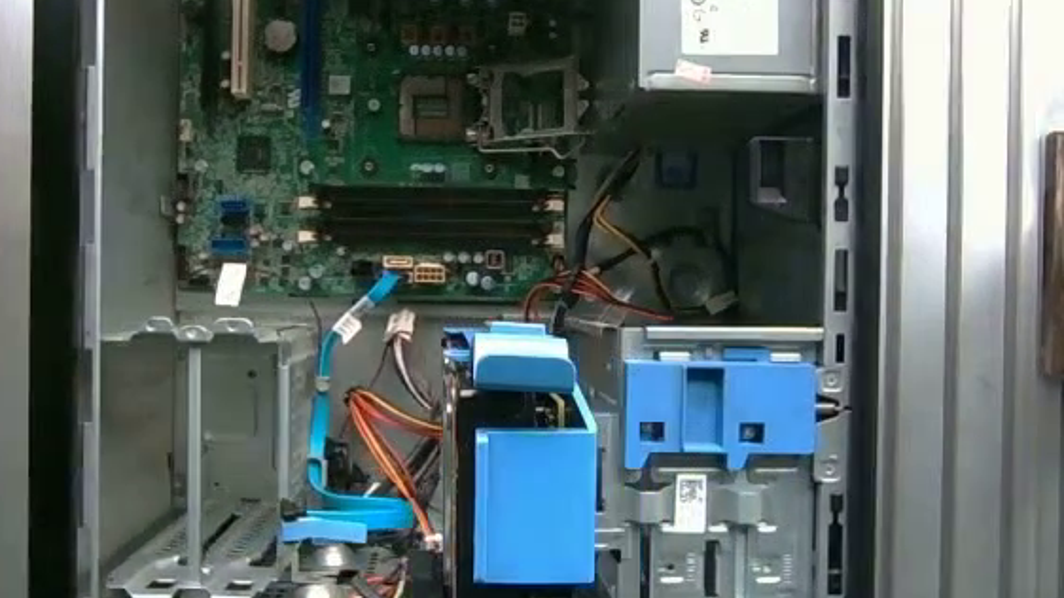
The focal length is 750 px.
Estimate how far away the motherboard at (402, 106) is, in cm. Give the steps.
Real span ≈ 24.6 cm
Endpoints: (181, 95), (580, 116)
Span in pixels = √((580 - 181)² + (116 - 95)²) = 400 px
Distance = focal length · real span / span in pixels = 750 · 24.6 / 400 = 46.1 cm
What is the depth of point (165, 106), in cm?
44.7
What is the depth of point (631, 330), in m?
0.323
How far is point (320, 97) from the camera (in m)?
0.464
